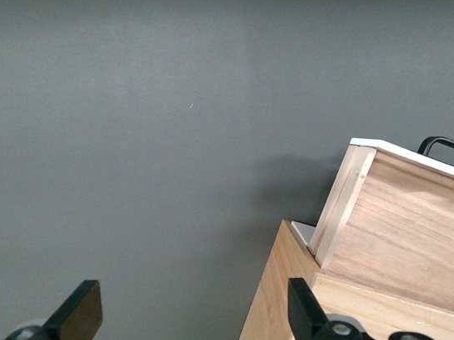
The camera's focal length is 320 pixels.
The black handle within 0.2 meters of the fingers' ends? No
